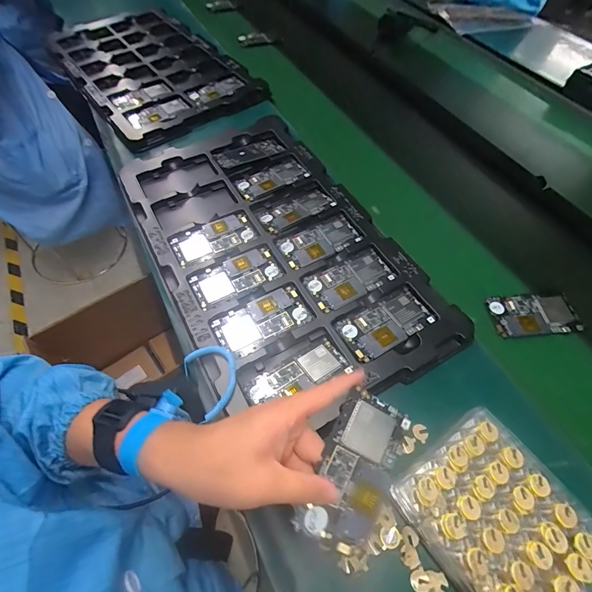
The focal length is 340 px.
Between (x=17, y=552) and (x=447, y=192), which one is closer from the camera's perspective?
(x=17, y=552)

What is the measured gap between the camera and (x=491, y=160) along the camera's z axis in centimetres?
92.5

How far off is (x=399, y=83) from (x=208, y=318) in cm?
83.0

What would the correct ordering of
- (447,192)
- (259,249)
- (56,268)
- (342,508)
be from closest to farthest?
(342,508)
(259,249)
(447,192)
(56,268)

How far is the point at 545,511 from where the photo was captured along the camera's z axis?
0.341m

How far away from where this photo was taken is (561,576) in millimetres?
306

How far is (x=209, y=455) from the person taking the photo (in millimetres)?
261

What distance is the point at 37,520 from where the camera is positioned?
222mm

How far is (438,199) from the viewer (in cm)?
102.4

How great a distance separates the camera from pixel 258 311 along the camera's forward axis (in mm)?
473

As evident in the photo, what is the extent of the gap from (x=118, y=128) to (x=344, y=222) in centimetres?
47.8

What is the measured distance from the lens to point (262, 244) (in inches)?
20.85

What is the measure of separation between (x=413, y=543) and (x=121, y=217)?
1.137 m

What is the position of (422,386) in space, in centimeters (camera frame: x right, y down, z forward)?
(15.9, 11.4, 43.3)

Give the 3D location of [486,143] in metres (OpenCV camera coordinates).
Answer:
(0.505, -0.403, 0.913)

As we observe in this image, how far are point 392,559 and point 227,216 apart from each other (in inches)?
19.44

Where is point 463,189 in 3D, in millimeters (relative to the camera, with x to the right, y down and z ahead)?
(480, -305, 988)

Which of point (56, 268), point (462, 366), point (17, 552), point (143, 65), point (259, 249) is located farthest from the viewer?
point (56, 268)

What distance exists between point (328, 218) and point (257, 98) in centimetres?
37.9

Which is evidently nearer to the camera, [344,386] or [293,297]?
[344,386]

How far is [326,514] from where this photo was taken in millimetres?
285

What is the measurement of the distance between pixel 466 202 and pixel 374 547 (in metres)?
0.938

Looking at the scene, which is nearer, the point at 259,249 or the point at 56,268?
the point at 259,249
